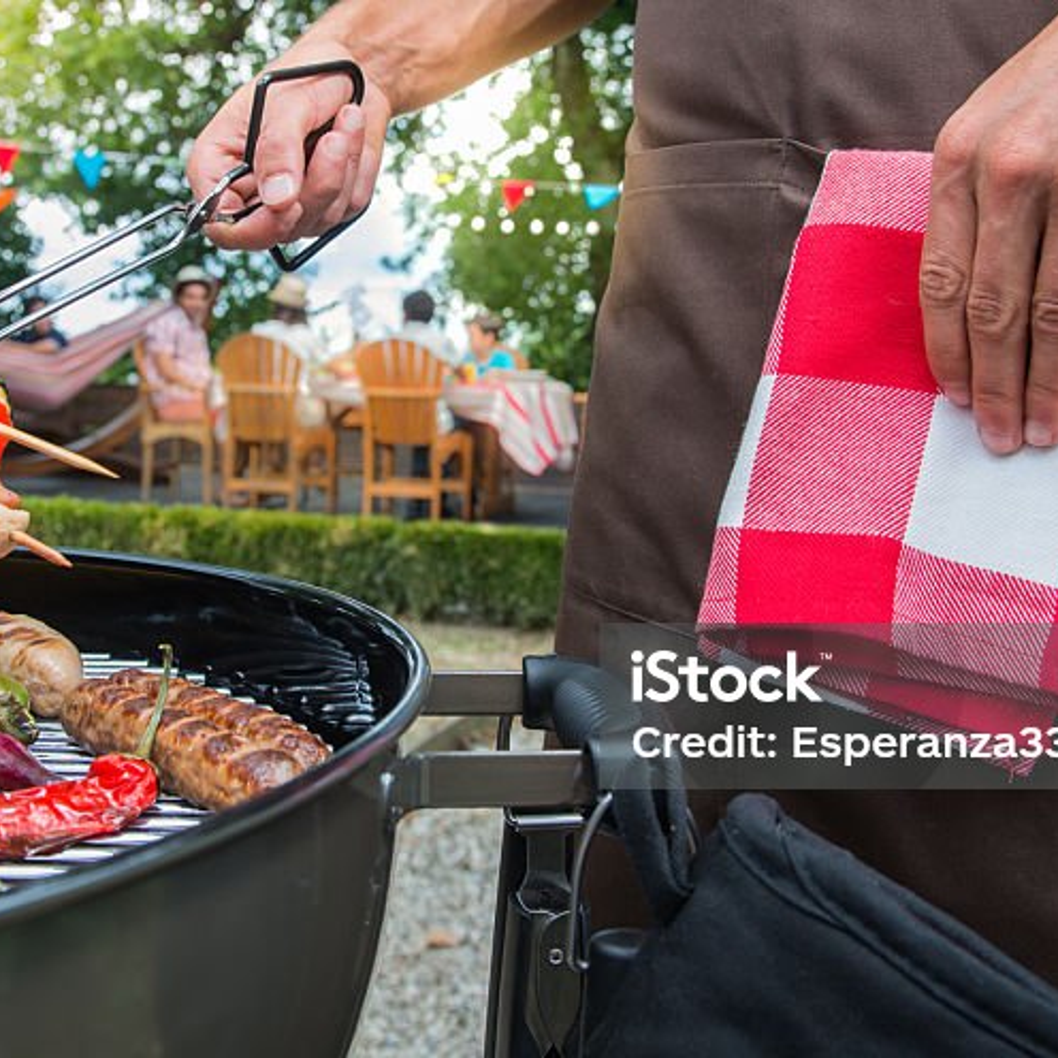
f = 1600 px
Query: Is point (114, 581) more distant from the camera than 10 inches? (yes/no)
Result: Yes.
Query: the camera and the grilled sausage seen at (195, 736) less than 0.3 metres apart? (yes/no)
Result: No.
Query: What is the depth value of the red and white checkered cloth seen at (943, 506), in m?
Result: 0.652
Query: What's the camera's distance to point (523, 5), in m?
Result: 0.892
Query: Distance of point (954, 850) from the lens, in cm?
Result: 69.2
